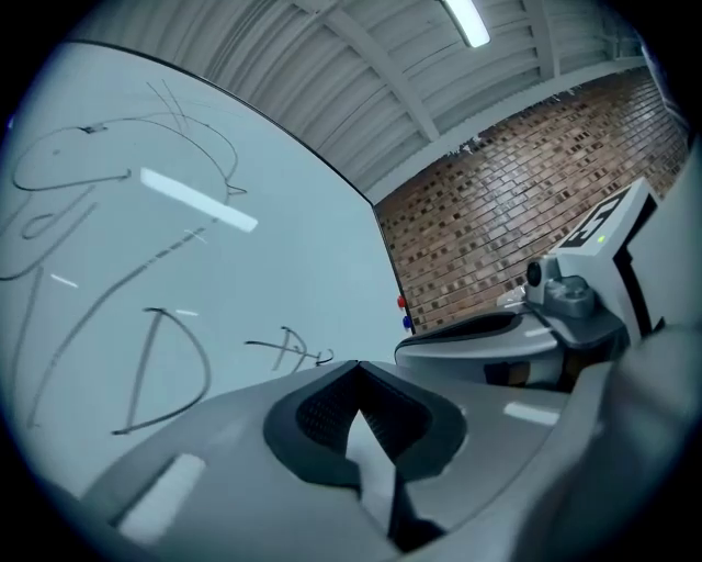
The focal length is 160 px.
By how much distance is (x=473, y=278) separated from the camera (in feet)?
2.789

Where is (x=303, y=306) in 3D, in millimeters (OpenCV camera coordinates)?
(-54, 28, 172)

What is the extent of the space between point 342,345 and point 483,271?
3.247 feet

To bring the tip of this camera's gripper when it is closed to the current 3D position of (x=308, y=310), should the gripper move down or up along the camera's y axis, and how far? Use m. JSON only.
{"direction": "up", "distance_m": 0.021}

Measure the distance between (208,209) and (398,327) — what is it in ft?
1.179

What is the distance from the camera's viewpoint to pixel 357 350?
8.21 inches

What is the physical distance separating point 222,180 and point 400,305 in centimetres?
39.8

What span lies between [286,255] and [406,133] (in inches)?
70.31

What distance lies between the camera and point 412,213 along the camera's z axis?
46.45 inches

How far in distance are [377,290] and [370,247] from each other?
0.373 feet

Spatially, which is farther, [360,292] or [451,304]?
[451,304]

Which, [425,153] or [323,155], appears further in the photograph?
[323,155]

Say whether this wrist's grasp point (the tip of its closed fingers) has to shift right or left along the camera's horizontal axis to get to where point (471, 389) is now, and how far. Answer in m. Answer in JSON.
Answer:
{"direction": "right", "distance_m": 0.042}

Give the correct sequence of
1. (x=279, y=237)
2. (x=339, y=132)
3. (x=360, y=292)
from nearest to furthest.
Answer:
(x=279, y=237) → (x=360, y=292) → (x=339, y=132)

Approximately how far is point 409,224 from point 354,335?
3.849 ft

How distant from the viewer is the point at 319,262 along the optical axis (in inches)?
8.71

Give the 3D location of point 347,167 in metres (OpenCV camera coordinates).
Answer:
(-0.067, -1.138, 1.474)

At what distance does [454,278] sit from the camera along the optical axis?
92.6 cm

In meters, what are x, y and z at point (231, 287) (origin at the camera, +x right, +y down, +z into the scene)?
(-0.101, 0.005, 0.120)

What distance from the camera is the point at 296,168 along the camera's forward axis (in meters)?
0.270

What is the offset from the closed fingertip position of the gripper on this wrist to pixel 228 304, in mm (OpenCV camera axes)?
(-107, -34, 3)

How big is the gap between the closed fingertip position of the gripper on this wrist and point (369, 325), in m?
0.146

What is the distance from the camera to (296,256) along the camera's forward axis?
0.630 ft

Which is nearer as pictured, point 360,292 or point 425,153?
point 360,292

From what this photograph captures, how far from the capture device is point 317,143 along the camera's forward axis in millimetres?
1207

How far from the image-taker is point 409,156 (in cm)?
142.4

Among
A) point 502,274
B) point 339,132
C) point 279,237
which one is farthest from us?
point 339,132
